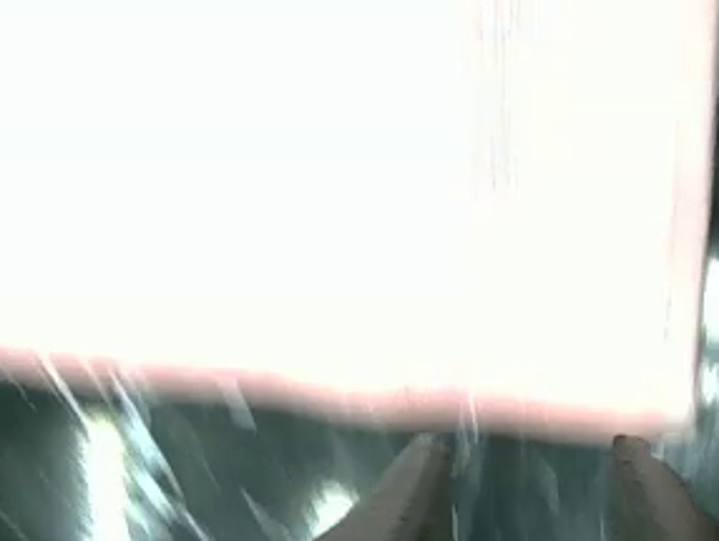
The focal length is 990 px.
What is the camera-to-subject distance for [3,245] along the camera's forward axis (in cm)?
24.7

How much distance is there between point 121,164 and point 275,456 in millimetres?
76

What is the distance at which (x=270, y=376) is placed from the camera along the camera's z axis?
23.4cm

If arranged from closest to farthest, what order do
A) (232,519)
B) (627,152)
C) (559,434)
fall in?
1. (627,152)
2. (559,434)
3. (232,519)

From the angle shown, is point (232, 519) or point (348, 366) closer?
point (348, 366)

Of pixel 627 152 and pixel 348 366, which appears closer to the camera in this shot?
pixel 627 152

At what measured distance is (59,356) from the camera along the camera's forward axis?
0.833ft

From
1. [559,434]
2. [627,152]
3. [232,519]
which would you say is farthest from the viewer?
[232,519]

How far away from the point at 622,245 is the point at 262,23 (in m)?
0.083

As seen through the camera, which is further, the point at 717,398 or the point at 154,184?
the point at 154,184

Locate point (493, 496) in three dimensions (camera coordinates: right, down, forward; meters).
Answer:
(0.031, 0.052, 0.224)

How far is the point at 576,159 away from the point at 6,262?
0.139 m

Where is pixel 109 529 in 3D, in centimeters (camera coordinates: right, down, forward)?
(-6.5, 6.9, 27.2)

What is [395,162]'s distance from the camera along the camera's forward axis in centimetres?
20.3

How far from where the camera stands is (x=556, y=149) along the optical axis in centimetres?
18.9

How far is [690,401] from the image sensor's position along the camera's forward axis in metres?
0.197

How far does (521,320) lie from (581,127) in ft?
0.142

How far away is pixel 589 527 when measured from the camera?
218 millimetres

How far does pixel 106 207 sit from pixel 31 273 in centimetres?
2.9

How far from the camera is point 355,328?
0.724 feet

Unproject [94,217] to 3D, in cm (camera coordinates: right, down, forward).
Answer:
(-5.8, -1.1, 23.4)

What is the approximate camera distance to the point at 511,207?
19.7 cm
